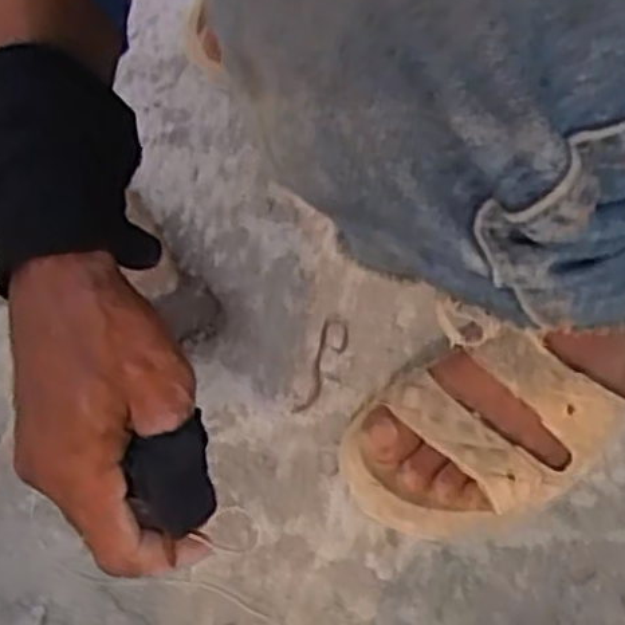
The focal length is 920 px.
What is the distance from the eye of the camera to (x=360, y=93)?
20.9cm

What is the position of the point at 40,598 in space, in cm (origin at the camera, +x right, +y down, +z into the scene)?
(-15.5, 16.4, 51.9)

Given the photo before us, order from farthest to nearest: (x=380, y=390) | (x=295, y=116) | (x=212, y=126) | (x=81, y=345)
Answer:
(x=212, y=126)
(x=380, y=390)
(x=81, y=345)
(x=295, y=116)

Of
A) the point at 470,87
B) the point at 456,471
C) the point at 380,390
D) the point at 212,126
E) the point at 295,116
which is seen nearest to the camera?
the point at 470,87

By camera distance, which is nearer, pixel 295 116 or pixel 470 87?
pixel 470 87

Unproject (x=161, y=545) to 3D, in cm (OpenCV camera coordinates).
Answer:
(-6.4, 9.8, 38.3)

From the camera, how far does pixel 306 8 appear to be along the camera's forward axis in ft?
0.666

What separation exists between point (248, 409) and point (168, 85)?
28.8cm

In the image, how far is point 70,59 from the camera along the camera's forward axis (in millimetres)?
407

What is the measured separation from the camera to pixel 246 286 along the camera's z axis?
24.62 inches

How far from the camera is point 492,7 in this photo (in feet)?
0.626

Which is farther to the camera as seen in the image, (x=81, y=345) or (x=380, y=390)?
(x=380, y=390)

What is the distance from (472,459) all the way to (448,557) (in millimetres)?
65

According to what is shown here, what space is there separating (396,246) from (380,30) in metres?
0.078

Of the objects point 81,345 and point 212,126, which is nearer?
point 81,345

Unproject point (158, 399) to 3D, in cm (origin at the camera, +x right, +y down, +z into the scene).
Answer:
(-6.1, 3.5, 36.6)

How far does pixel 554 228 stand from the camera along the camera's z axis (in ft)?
0.711

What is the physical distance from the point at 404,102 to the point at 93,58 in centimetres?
26.2

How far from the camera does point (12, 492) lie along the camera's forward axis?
1.832 feet

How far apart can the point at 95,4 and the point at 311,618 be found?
340mm

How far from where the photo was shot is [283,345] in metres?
0.603

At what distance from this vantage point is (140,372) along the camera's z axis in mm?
362

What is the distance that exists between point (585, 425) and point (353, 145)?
0.334 m
